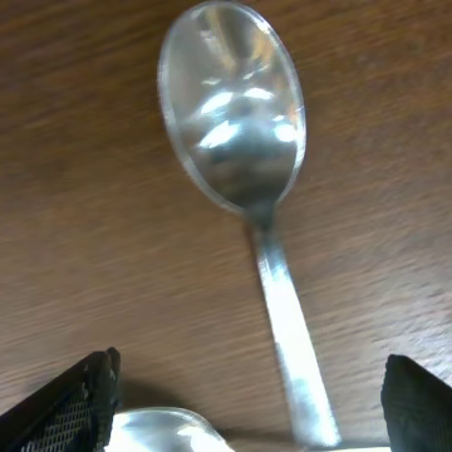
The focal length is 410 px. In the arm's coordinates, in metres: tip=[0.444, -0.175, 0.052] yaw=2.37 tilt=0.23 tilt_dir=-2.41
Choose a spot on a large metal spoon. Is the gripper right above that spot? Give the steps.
Large metal spoon: at (229, 86)
Going straight down, the gripper lands at: (244, 286)
Error right in the image ~ -0.005 m
Error up in the image ~ 0.071 m
Image right, in the arm's axes = (cos(yaw), sin(yaw)) = (cos(2.37), sin(2.37)) = (-0.717, 0.697)
Image up, in the arm's axes = (-sin(yaw), cos(yaw)) = (-0.697, -0.717)
Move = error right * image right + error up * image up = -0.005 * (-0.717, 0.697) + 0.071 * (-0.697, -0.717) = (-0.046, -0.054) m
Goal = tip + move = (0.444, -0.175) + (-0.046, -0.054) = (0.398, -0.229) m
Length of the move = sqrt((-0.046)**2 + (-0.054)**2) = 0.071 m
Lined up (within 0.02 m)? 0.071 >= 0.02, so no
